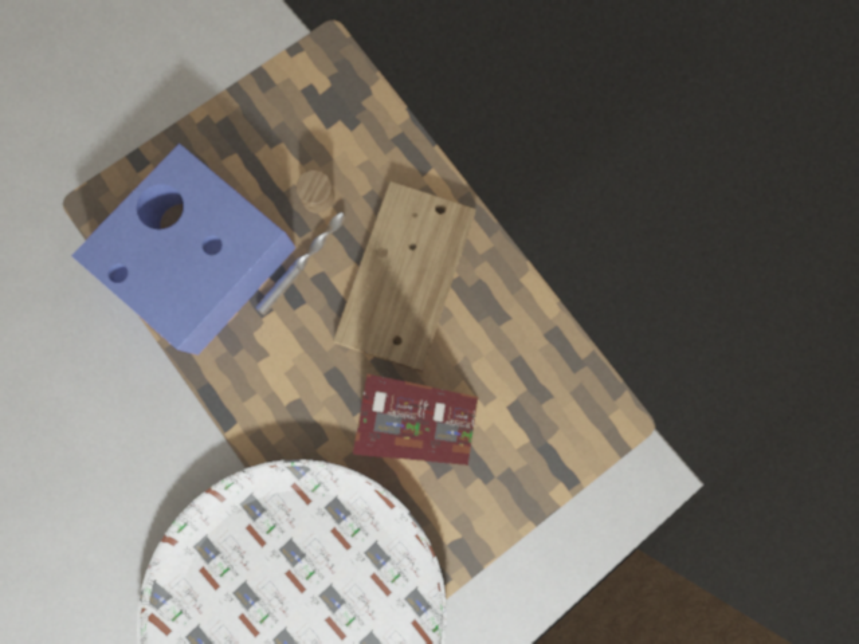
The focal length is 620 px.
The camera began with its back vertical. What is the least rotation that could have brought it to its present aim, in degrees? 82
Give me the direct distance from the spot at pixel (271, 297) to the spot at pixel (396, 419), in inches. 6.9
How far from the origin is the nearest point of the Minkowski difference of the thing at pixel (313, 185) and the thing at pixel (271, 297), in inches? 0.5
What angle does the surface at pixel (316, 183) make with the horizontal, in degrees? 0
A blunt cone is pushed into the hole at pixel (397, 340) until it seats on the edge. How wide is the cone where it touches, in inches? 0.4
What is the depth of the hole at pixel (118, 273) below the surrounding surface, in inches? 0.4
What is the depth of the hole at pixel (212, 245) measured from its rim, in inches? 0.5
